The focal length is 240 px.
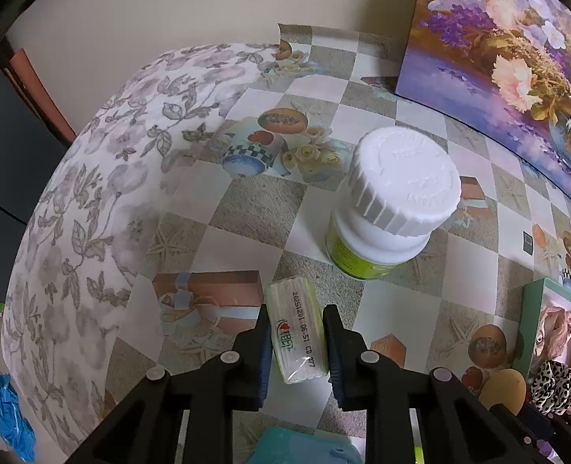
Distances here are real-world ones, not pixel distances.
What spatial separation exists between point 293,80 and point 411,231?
274mm

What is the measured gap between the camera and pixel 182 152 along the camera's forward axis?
9.20 inches

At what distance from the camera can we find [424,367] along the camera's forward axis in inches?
5.51

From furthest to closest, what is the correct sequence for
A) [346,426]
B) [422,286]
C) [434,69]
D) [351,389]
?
[434,69] → [422,286] → [346,426] → [351,389]

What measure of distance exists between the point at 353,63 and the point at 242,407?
0.379 meters

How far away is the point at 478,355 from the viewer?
136 millimetres

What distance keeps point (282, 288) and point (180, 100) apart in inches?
11.98

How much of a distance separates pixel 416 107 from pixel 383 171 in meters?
0.244

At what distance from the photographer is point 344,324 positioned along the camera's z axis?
160 mm

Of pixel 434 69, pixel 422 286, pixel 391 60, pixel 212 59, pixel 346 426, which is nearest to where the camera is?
pixel 346 426

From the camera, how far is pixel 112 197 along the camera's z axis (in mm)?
221

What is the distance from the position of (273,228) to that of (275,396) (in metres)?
0.128

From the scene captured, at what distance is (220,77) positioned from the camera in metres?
0.290

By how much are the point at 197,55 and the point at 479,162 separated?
0.476 meters

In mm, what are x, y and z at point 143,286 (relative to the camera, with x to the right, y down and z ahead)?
(-123, 44, 179)

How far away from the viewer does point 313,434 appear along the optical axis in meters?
0.128

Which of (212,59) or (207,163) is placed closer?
(207,163)

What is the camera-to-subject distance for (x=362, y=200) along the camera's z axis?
9.2 cm

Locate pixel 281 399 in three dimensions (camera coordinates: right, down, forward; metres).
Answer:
(-0.004, 0.117, 0.141)

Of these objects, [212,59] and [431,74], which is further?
[212,59]

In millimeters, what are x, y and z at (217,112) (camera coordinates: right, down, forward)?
(-82, -143, 255)

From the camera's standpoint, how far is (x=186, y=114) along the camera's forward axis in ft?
0.856

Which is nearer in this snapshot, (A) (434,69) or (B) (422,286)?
(B) (422,286)
